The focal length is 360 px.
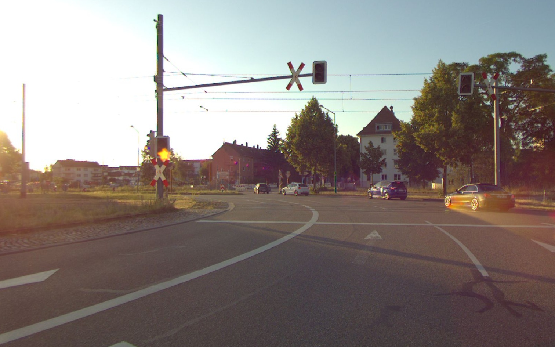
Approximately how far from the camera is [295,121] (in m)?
47.6

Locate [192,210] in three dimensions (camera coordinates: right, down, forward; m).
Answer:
(-3.35, 1.42, 14.54)

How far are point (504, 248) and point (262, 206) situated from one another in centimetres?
1138

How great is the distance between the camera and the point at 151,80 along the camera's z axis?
1665cm

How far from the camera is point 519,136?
132ft

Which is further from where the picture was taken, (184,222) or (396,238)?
(184,222)

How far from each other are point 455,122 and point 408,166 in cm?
1599

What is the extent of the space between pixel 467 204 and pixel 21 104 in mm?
33031

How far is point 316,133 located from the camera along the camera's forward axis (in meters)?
45.7

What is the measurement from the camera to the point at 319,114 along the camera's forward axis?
154 feet

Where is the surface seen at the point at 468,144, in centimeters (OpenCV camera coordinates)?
(1610, -234, 2969)

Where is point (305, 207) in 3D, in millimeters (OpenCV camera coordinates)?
(1367, 1561, 17378)

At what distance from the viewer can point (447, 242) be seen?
805cm

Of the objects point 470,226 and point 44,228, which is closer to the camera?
point 44,228

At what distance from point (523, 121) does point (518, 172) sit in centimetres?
707

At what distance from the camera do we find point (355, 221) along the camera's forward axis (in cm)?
1192

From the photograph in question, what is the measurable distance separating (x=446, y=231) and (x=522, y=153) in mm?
37855

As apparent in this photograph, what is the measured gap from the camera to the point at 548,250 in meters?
7.27

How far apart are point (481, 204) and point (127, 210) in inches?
658

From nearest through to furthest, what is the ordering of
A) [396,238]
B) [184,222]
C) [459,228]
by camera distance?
1. [396,238]
2. [459,228]
3. [184,222]

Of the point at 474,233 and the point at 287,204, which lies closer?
the point at 474,233

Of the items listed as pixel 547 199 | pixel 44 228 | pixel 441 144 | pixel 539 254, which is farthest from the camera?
pixel 441 144

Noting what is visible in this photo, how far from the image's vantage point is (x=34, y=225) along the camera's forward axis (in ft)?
31.9
